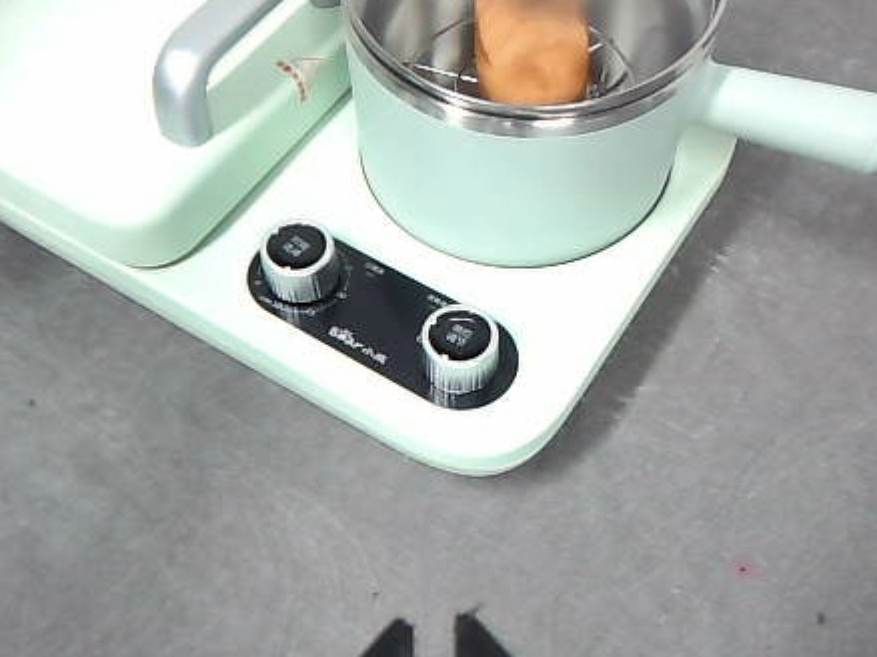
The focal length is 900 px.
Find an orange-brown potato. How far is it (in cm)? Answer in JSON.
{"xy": [531, 35], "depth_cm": 37.7}
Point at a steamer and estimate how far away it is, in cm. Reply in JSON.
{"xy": [527, 165], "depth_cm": 35.8}
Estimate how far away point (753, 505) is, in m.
0.420
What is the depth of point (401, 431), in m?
0.381
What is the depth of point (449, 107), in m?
0.346
